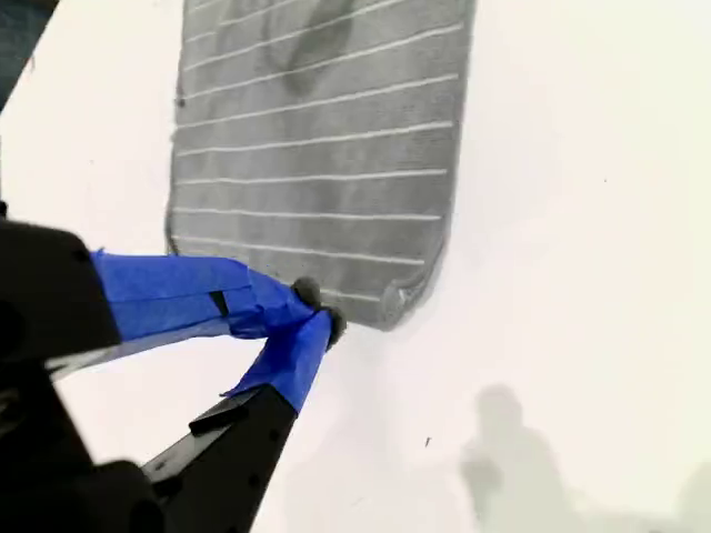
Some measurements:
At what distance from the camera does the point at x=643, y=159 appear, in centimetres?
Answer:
21.4 centimetres.
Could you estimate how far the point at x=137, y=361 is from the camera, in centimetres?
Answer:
46.2 centimetres.
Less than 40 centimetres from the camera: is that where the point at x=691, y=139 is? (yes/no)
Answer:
Yes.
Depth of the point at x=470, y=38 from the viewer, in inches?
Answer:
10.8 inches.
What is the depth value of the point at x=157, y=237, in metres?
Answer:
0.494 metres.
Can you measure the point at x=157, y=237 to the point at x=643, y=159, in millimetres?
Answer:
425 millimetres.
